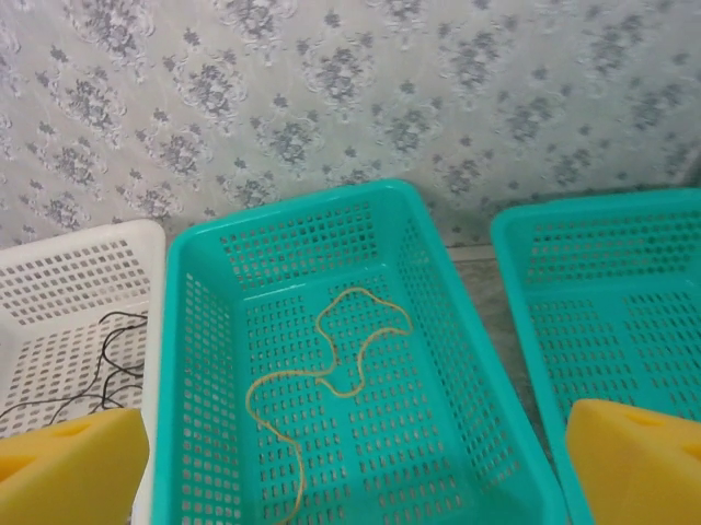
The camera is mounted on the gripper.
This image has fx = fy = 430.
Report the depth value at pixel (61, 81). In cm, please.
37 centimetres
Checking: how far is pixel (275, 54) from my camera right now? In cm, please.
36 centimetres
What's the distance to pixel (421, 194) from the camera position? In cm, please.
48 centimetres
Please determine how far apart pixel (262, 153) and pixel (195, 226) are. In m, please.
0.11 metres
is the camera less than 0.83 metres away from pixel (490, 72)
yes
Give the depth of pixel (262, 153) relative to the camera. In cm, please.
44 centimetres
